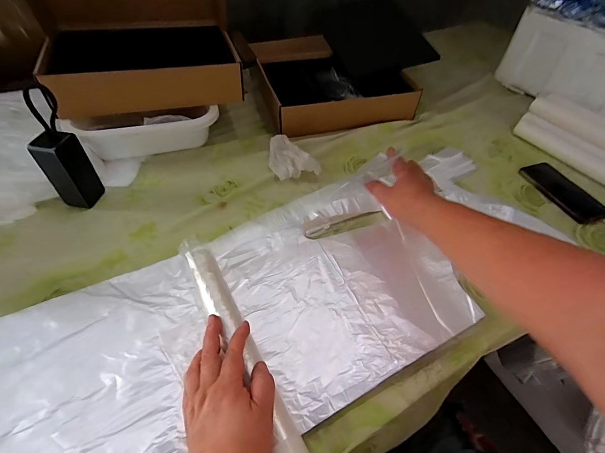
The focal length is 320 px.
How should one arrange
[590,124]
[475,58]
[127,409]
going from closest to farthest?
[127,409] → [590,124] → [475,58]

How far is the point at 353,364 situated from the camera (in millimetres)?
413

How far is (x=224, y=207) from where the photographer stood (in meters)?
0.606

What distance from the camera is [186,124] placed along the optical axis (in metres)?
0.662

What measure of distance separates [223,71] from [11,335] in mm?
693

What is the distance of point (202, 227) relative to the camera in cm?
57.5

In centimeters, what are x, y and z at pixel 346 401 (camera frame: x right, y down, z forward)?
(5.3, 21.1, 38.6)

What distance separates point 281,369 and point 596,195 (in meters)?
0.728

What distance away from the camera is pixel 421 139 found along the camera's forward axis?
2.620ft

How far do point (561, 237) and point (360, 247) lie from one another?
0.375 metres

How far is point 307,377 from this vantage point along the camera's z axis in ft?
1.328

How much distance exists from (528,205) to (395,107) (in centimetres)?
37.0

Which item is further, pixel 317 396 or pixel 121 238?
pixel 121 238

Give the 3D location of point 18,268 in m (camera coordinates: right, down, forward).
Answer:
(-0.444, 0.065, 0.501)

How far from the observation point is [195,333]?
432 mm

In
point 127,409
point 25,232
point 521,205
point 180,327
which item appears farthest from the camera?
point 521,205

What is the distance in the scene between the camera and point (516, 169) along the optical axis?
28.03 inches

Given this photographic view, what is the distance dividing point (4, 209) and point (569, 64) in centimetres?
126.0

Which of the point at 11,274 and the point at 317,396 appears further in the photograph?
the point at 11,274

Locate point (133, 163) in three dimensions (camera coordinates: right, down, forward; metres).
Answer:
(-0.352, -0.132, 0.671)

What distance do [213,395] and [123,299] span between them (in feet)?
0.702

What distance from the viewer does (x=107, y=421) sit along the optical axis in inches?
14.22

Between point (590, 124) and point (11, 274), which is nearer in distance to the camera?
point (11, 274)
